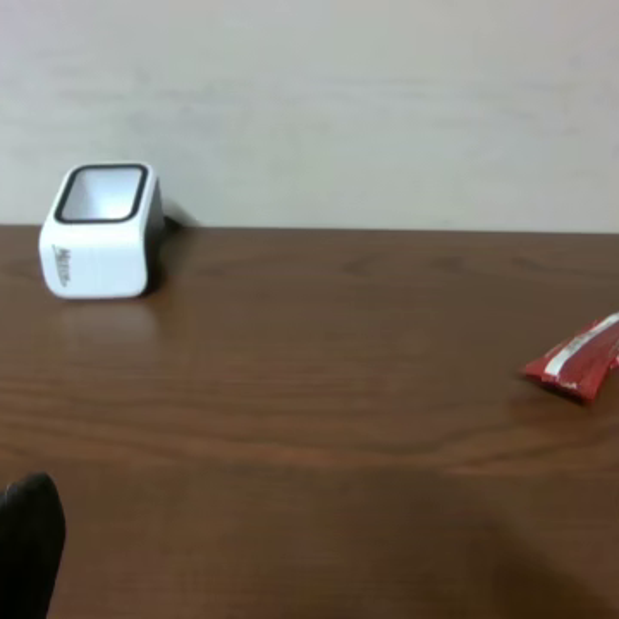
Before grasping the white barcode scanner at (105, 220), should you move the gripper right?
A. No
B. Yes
A. No

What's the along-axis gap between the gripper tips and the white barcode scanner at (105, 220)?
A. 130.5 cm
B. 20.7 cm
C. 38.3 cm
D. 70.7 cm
C. 38.3 cm

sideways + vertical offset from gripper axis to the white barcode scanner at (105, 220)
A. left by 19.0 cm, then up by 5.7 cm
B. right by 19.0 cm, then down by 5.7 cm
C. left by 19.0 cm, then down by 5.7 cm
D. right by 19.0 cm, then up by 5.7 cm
C. left by 19.0 cm, then down by 5.7 cm

